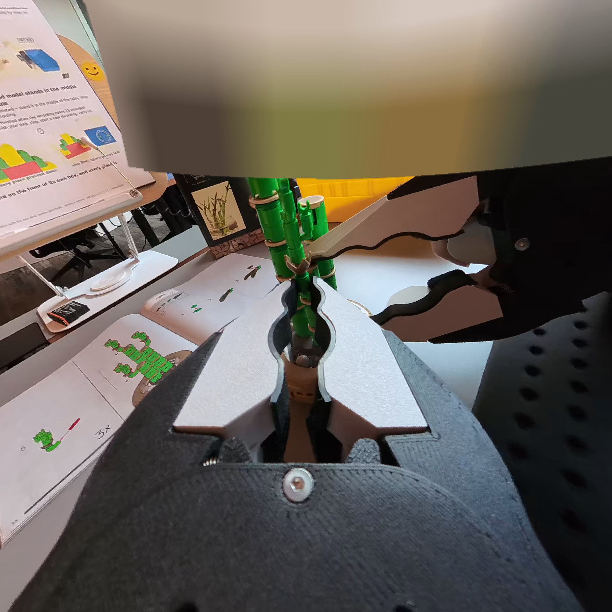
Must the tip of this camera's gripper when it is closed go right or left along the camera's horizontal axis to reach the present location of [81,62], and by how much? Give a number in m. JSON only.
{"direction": "left", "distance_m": 0.326}

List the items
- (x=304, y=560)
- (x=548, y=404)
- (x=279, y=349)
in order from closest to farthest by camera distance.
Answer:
(x=304, y=560) → (x=279, y=349) → (x=548, y=404)

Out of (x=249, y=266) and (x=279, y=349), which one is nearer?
(x=279, y=349)

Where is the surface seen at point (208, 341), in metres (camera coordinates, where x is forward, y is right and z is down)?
(0.091, -0.035, 0.013)

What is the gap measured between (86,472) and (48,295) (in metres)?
2.987

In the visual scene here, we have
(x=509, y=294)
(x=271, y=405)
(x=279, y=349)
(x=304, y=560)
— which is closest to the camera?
(x=304, y=560)

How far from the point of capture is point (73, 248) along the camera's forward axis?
2.264 meters

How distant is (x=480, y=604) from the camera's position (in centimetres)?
3.7

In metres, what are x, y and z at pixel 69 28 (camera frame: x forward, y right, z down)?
(3.036, -2.794, -3.281)

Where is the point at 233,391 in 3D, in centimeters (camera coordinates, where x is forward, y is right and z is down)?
(7.3, -2.1, 2.4)

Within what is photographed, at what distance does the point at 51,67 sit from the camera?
1.149ft

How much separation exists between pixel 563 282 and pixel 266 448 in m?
0.207

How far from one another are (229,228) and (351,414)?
0.461m

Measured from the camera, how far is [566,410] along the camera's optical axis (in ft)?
0.527

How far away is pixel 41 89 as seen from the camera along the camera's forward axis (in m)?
0.345

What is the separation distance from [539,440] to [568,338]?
0.312ft

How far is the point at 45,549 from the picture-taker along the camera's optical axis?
0.178 meters

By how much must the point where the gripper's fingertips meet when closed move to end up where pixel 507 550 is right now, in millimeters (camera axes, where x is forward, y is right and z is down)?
(-108, 36, 57)

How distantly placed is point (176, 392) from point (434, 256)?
1.191ft

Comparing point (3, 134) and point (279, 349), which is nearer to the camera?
point (279, 349)

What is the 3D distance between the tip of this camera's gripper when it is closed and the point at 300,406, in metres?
0.122

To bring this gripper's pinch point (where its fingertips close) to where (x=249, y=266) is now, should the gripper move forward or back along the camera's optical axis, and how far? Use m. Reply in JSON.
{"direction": "forward", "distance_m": 0.283}

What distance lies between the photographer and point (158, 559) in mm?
41

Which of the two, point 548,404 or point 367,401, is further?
point 548,404

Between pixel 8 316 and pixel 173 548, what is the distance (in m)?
3.241

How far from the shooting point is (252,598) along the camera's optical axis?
0.038 metres

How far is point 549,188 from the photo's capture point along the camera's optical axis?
0.372ft
